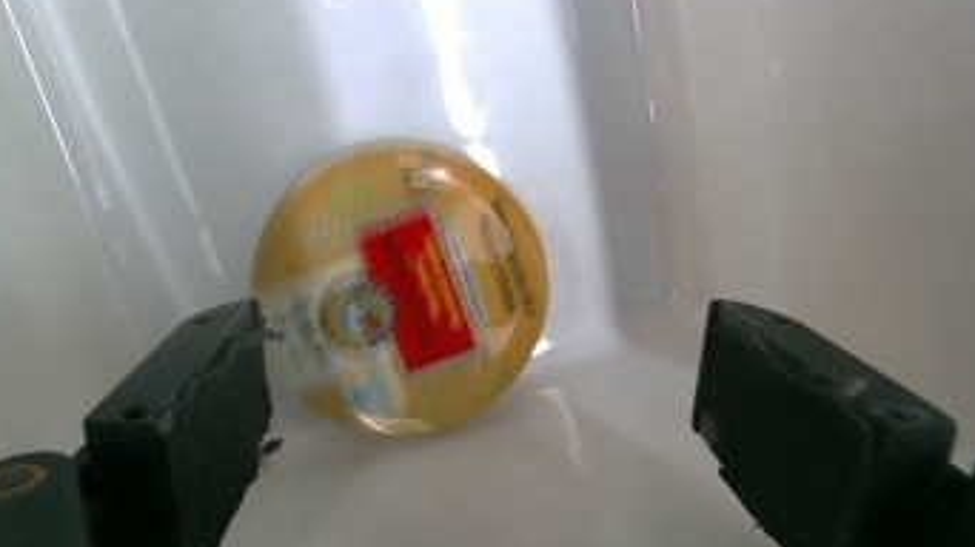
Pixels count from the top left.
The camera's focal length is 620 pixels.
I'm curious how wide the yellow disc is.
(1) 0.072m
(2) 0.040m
1
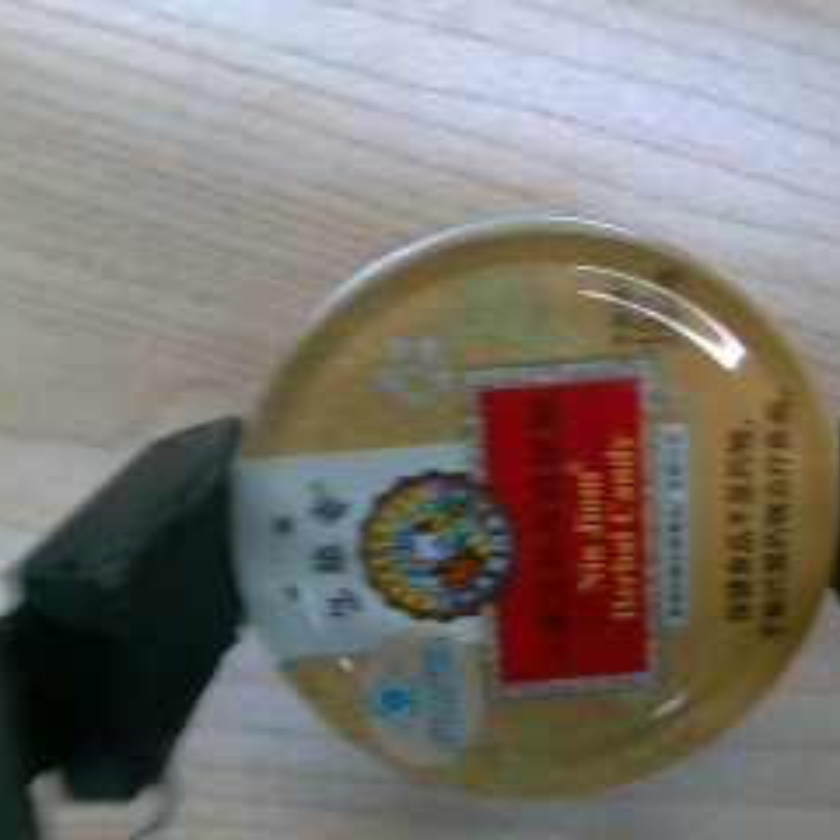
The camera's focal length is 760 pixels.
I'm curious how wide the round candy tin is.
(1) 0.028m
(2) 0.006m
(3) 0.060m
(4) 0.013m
3
